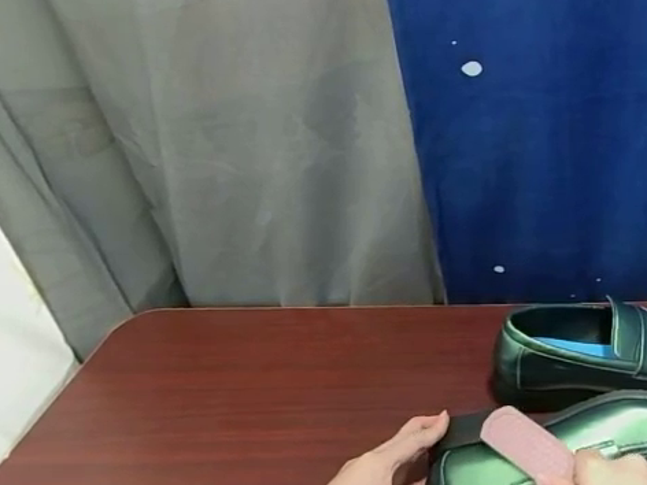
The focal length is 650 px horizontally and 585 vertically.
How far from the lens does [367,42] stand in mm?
597

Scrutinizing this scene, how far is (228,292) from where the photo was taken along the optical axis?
0.870 m

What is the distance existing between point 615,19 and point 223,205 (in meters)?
0.468

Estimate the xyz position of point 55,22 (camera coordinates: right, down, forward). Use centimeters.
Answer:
(-25.9, -24.8, 74.4)

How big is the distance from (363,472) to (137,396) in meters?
0.329

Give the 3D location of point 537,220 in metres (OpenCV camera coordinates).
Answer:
(0.219, -0.022, 0.667)

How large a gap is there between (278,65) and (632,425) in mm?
471

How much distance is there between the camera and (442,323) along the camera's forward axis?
30.68 inches

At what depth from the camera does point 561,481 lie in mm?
453

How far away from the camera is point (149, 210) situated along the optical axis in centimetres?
90.8

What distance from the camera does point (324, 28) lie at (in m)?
0.598

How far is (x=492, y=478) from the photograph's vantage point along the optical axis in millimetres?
507

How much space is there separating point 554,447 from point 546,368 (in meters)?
0.122

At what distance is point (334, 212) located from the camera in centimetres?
74.1

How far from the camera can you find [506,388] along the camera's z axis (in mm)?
636

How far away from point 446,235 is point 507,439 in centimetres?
27.7

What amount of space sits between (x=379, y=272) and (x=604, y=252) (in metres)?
0.259

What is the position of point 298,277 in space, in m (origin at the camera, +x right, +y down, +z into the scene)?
(-0.026, 0.044, 0.814)
